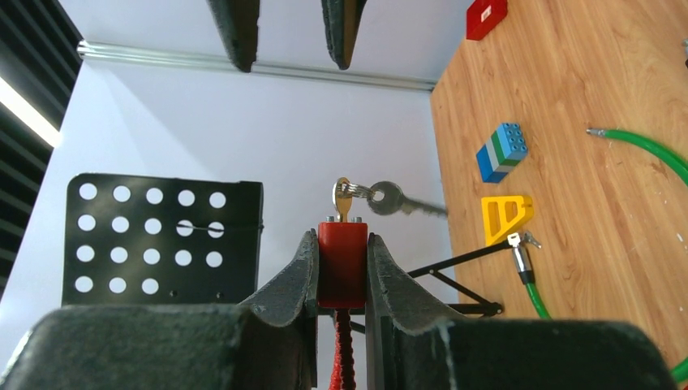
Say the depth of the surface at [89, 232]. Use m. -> Roughly 0.475 metres from the viewpoint.
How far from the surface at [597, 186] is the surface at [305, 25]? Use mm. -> approx 721 millimetres
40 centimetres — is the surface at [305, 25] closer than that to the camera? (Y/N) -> N.
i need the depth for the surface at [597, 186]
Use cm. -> Roughly 44.2 centimetres from the viewpoint.
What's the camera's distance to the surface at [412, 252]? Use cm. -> It's 84.2 centimetres away.
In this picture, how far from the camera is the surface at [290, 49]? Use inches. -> Somewhere near 36.5 inches.
